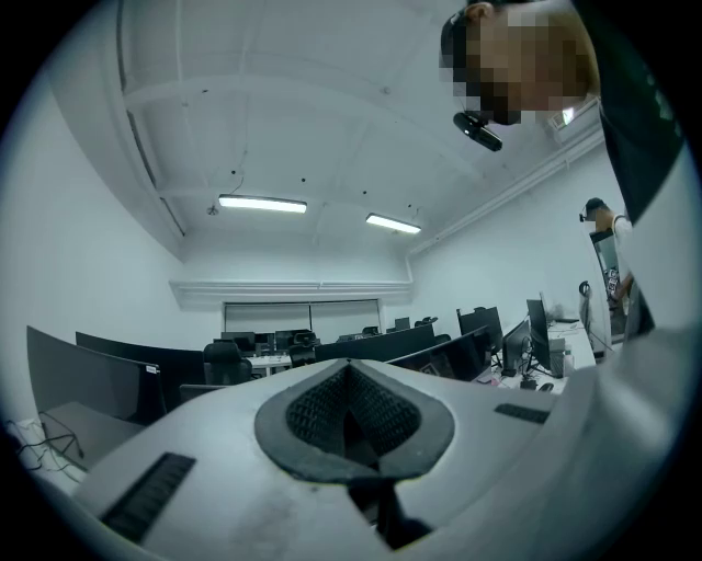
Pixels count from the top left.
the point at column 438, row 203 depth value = 319.2 cm
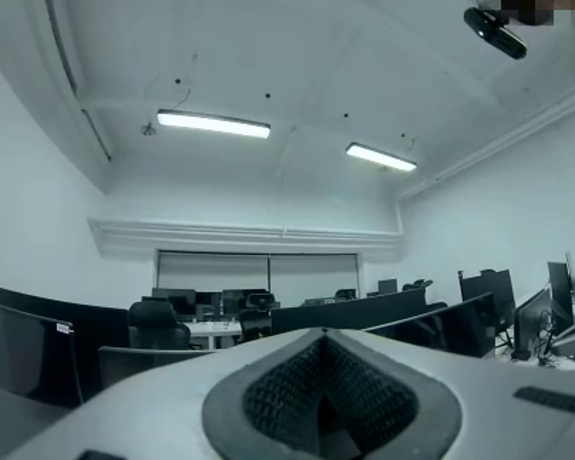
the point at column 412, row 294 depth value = 72.1 cm
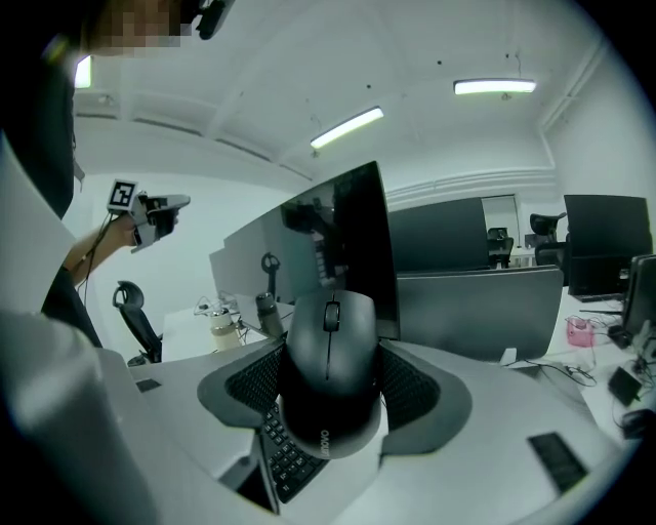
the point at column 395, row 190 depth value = 266.9 cm
